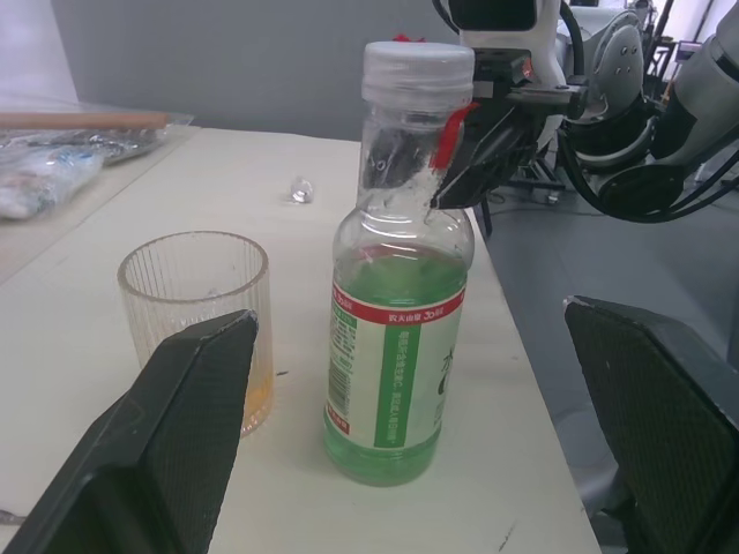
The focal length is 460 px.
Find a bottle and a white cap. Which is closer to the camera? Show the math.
Bottle: at (404, 253), depth ≈ 17.4 cm
White cap: at (409, 75), depth ≈ 14.6 cm
Depths: 14.6 < 17.4
Closer to the camera: white cap
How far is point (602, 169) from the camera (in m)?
0.338
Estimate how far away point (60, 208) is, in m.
0.438
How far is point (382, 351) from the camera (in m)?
0.185
